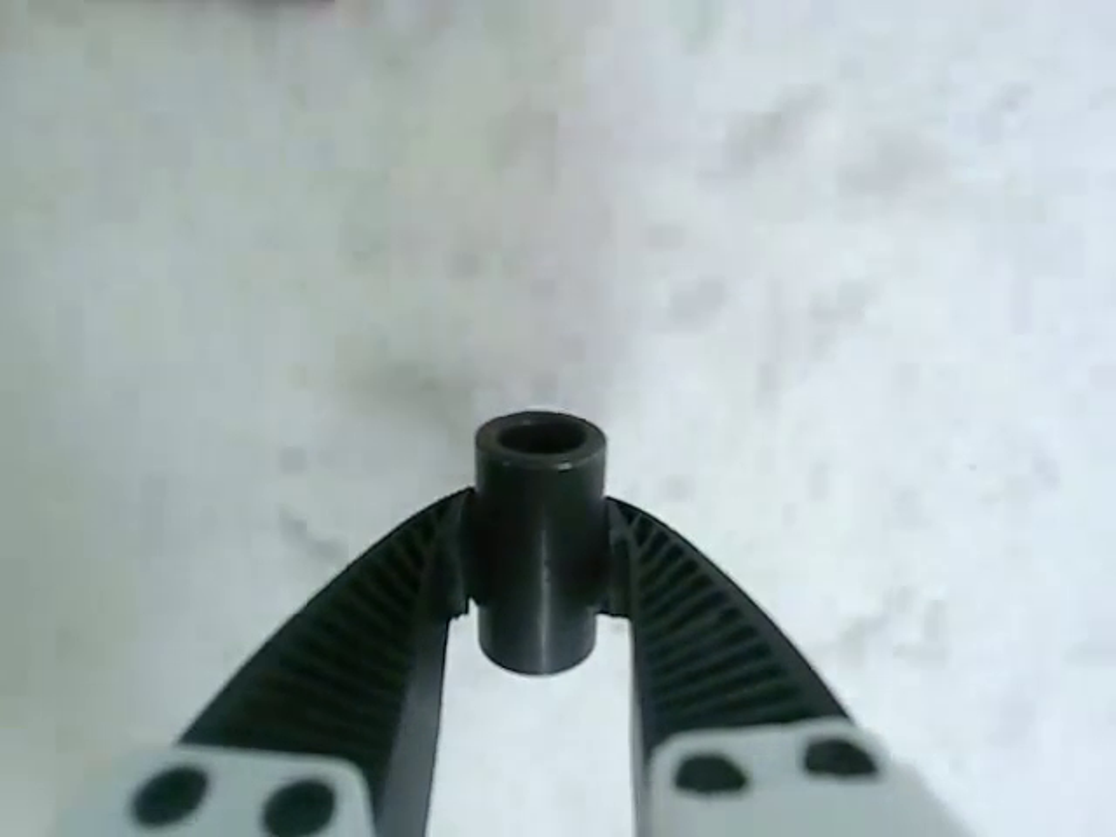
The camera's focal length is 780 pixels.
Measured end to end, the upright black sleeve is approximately 4.3 cm.
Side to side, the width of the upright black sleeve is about 2.4 cm.
